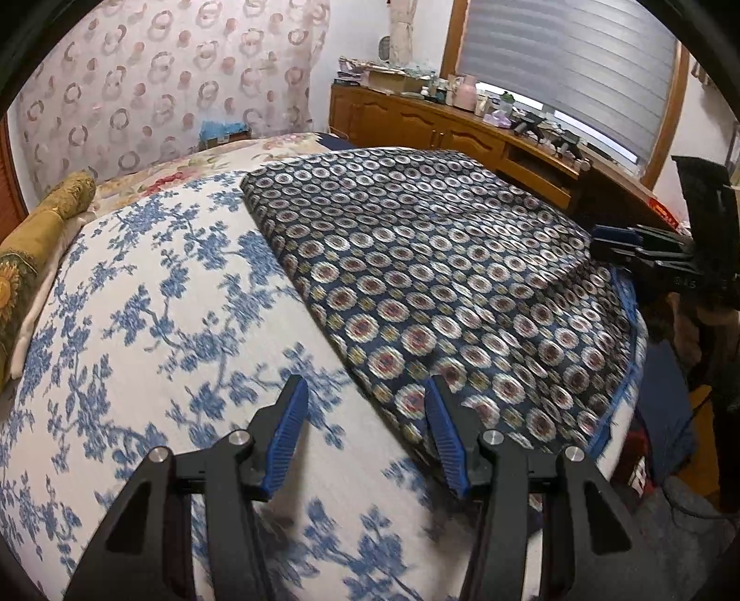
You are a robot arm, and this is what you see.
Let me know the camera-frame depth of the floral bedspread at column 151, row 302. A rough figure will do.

16 cm

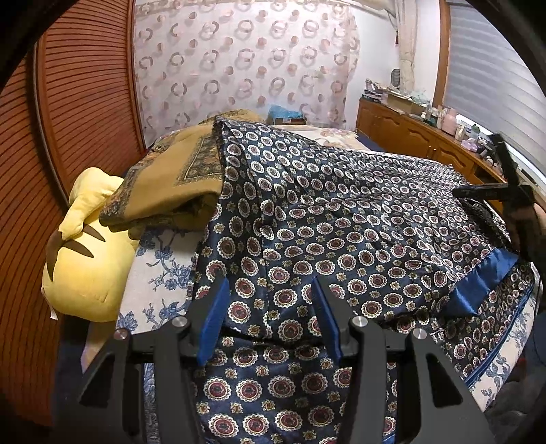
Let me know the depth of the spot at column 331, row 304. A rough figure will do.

9 cm

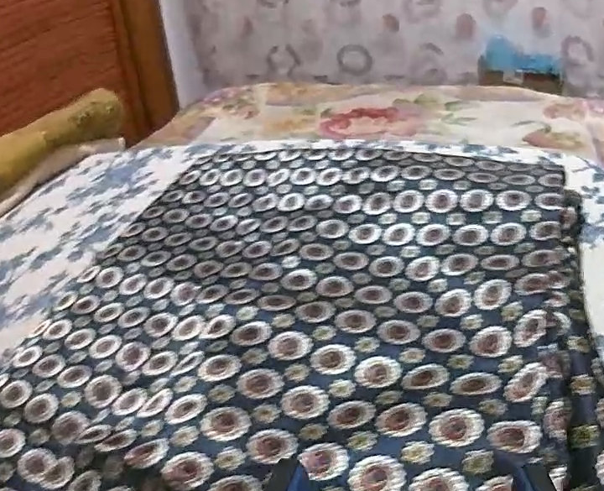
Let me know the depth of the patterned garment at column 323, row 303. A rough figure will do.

23 cm

